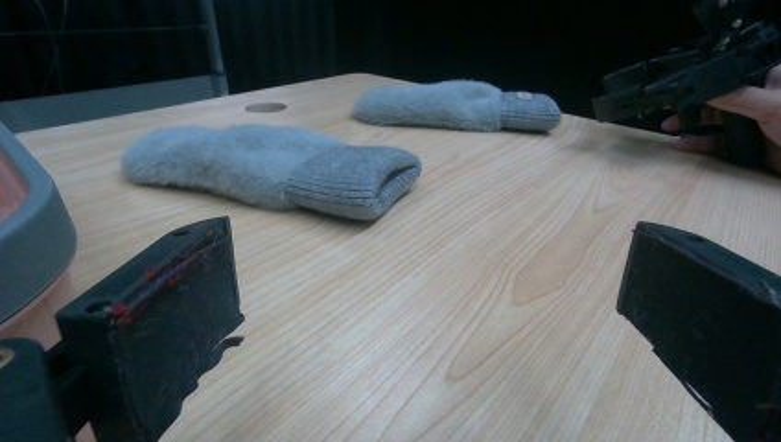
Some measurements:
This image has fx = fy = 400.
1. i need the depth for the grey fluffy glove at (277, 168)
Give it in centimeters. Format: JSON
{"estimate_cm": 26.8}
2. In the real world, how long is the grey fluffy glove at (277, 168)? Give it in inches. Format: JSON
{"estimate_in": 8.5}
